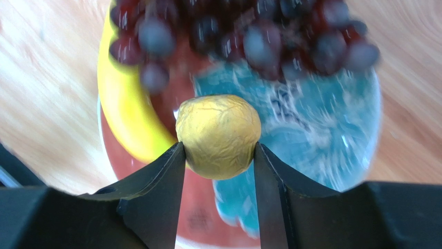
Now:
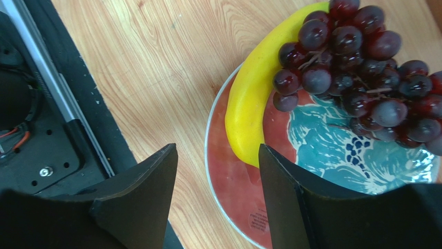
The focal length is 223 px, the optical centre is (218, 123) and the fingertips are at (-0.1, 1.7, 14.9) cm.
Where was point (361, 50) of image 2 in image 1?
out of view
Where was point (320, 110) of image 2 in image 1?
[228, 73]
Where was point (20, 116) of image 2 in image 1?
out of view
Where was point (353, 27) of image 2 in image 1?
out of view
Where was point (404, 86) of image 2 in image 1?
[284, 6]
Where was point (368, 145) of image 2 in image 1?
[297, 93]
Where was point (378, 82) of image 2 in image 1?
[248, 12]
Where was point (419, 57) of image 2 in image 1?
out of view
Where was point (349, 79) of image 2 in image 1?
[213, 22]
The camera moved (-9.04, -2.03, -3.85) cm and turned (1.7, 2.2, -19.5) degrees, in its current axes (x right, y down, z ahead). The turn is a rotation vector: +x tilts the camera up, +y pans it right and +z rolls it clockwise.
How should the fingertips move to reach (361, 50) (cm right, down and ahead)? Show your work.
Same point in image 1: out of view, so can't triangulate
Estimated depth ≈ 15.8 cm
Right of the camera ≈ 10.3 cm
Down from the camera ≈ -5.2 cm
From the fingertips = (right, down, depth) - fingertips = (10.3, -5.2, 15.8) - (-0.1, 1.7, 14.9) = (10.4, -6.9, 0.9) cm
Between the fingers? no
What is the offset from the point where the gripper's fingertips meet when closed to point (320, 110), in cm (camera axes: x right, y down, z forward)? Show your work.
Same point in image 1: (228, 73)
Lens distortion: small
With the camera's turn undone = (228, 73) rotated by (-1.7, -2.2, 19.5) degrees = (234, 85)
Parallax in x = 234 - 320 = -86 px
Pixels from centre = 234 - 218 = 16 px
Depth = (focal length * move right - pixels from centre * move ahead) / parallax = (223 * (-9.04) - 16 * (-3.85)) / (-86) = (-2015.92 - (-61.6)) / (-86) = -1954.32 / (-86) = 22.7 cm
Right of the camera = (x - centre x) * depth / focal length = (320 - 218) * 22.7 / 223 = 10.4 cm
Down from the camera = (y - centre y) * depth / focal length = (110 - 123) * 22.7 / 223 = -1.3 cm
From the fingertips = (right, down, depth) - fingertips = (10.4, -1.3, 22.7) - (-0.1, 1.7, 14.9) = (10.5, -3.0, 7.8) cm
Between the fingers? no
